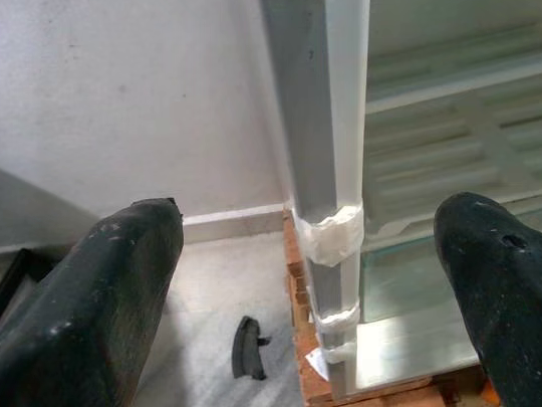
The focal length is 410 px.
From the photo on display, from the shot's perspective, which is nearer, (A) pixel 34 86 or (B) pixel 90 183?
(A) pixel 34 86

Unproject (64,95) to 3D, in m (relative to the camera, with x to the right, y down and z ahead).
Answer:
(-0.322, -0.168, 0.646)

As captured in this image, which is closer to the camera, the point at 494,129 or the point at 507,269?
the point at 507,269

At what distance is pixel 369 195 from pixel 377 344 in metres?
0.252

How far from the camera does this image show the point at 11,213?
854 millimetres

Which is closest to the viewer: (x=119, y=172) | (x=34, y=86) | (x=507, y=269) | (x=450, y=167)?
(x=507, y=269)

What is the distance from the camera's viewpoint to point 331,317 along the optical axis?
0.275 m

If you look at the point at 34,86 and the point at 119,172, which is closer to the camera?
the point at 34,86

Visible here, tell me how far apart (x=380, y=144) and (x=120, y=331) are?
0.386 meters

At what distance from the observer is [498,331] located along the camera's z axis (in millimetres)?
74

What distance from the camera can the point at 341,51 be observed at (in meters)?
0.114

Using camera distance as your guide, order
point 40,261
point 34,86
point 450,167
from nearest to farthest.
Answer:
point 450,167 < point 34,86 < point 40,261

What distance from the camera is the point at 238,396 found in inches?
30.87

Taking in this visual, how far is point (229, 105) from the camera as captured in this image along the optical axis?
2.247 feet

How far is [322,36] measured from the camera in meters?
0.109

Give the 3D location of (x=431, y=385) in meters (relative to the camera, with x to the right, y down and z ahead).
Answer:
(0.258, 0.294, 0.655)

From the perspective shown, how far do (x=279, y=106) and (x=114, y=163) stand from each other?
2.333ft

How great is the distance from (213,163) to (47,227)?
16.06 inches

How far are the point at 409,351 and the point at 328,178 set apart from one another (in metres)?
0.453

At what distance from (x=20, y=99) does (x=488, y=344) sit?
29.02 inches

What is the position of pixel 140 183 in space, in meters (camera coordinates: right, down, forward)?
(-0.259, -0.040, 0.818)

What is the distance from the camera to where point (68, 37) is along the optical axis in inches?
22.50

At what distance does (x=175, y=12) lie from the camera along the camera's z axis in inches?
21.77
